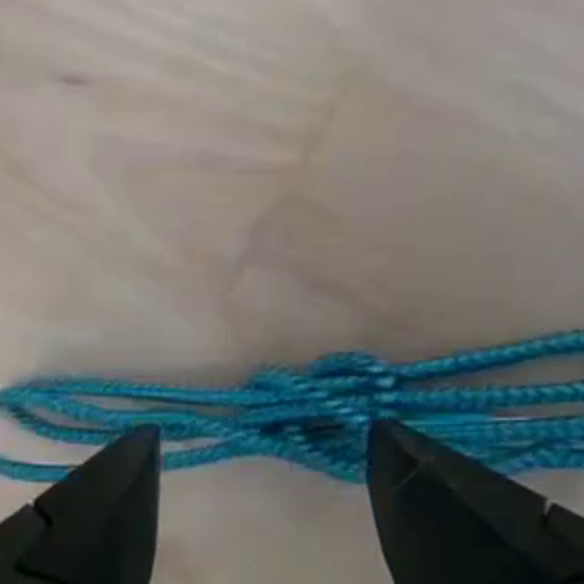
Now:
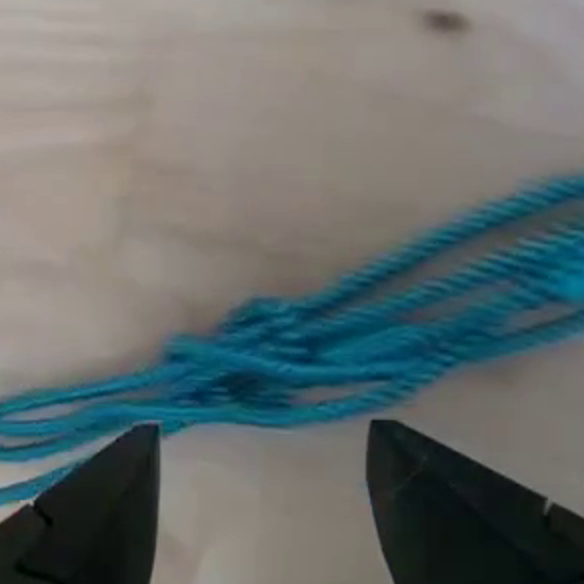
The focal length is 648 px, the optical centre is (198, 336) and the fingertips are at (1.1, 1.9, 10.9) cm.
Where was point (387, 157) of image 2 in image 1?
[525, 257]
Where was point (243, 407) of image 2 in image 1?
[311, 450]
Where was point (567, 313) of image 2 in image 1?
out of view
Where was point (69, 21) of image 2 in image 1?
[262, 43]
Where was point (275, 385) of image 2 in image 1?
[349, 438]
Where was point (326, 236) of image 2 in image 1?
[442, 313]
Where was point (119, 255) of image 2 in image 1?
[236, 274]
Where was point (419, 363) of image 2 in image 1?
[498, 455]
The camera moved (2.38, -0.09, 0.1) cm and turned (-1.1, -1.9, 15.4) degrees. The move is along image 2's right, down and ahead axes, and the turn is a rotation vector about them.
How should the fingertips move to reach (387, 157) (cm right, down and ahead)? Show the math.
Same point in image 1: (525, 257)
Lens distortion: small
Without the rotation = (525, 257) rotated by (1.1, 1.9, -15.4) degrees = (518, 154)
Parallax in x = 518 - 387 = 131 px
Pixels from centre = 518 - 198 = 320 px
Depth = (focal length * move right - pixels from centre * move ahead) / parallax = (648 * 2.38 - 320 * 0.1) / 131 = (1542.24 - 32) / 131 = 1510.24 / 131 = 11.5 cm
Right of the camera = (x - centre x) * depth / focal length = (387 - 198) * 11.5 / 648 = 3.4 cm
Down from the camera = (y - centre y) * depth / focal length = (157 - 336) * 11.5 / 648 = -3.2 cm
Offset = (right, down, depth) - fingertips = (3.4, -3.2, 11.5) - (1.1, 1.9, 10.9) = (2.3, -5.1, 0.6) cm
Between the fingers? no
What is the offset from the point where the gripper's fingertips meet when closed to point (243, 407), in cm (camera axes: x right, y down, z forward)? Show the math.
Same point in image 1: (311, 450)
Lens distortion: small
Without the rotation = (311, 450) rotated by (1.1, 1.9, -15.4) degrees = (357, 401)
Parallax in x = 357 - 243 = 114 px
Pixels from centre = 357 - 198 = 159 px
Depth = (focal length * move right - pixels from centre * move ahead) / parallax = (648 * 2.38 - 159 * 0.1) / 114 = (1542.24 - 15.9) / 114 = 1526.34 / 114 = 13.4 cm
Right of the camera = (x - centre x) * depth / focal length = (243 - 198) * 13.4 / 648 = 0.9 cm
Down from the camera = (y - centre y) * depth / focal length = (407 - 336) * 13.4 / 648 = 1.5 cm
Offset = (right, down, depth) - fingertips = (0.9, 1.5, 13.4) - (1.1, 1.9, 10.9) = (-0.2, -0.4, 2.5) cm
Between the fingers? no
